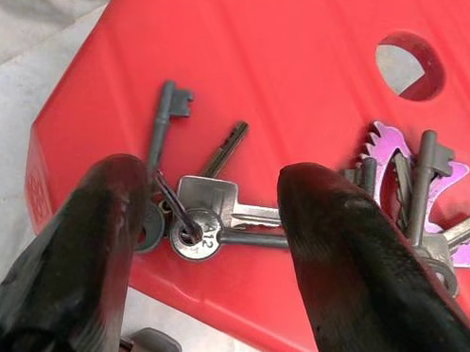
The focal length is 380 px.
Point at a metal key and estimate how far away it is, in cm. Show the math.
Pixel: (217, 195)
Endpoints: (180, 182), (276, 226)
Size in pixels = sqrt((276 - 180)**2 + (226 - 182)**2) = 106 px
Actual size ~ 3.9 cm
Distance = focal length * actual size / size in pixels = 380 * 3.9 / 106 = 14.0 cm
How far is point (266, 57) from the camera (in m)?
0.159
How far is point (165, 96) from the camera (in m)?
0.150
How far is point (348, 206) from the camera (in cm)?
7.0
